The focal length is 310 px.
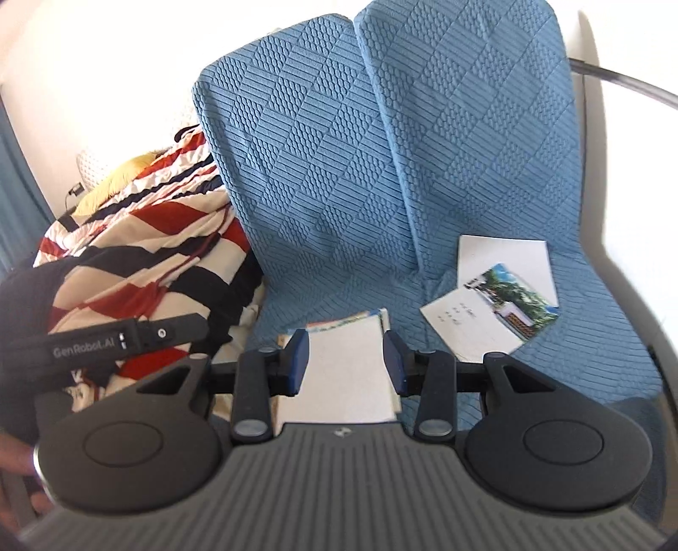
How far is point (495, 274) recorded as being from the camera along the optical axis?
55.1cm

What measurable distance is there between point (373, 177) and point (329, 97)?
0.163m

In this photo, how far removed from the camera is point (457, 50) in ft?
1.243

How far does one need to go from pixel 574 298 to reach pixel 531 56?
419mm

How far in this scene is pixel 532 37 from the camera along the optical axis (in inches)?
13.21

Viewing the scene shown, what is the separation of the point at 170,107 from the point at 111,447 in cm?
183.6

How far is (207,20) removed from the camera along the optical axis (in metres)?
1.076

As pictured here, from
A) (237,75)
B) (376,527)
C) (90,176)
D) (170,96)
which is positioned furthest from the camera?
(90,176)

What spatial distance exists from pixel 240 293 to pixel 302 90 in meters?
0.437

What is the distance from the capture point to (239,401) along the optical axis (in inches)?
2.56

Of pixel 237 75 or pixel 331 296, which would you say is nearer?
pixel 237 75

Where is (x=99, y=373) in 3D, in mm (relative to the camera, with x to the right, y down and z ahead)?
(-411, 183, 383)

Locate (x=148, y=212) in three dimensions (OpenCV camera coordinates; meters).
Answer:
(-0.495, -0.130, 0.671)

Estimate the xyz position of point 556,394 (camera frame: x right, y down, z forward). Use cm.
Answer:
(5.3, 3.3, 6.0)

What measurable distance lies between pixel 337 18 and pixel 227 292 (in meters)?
0.563

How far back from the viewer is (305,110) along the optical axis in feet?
1.643

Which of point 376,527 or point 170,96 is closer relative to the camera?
point 376,527

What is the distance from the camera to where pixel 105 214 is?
1.175 meters

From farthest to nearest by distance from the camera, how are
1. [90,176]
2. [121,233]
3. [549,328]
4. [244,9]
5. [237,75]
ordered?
[90,176], [244,9], [121,233], [237,75], [549,328]

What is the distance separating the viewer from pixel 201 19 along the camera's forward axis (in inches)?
42.11

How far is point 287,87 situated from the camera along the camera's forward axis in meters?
0.482

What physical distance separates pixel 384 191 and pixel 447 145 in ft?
0.468

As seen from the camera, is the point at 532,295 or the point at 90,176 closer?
the point at 532,295
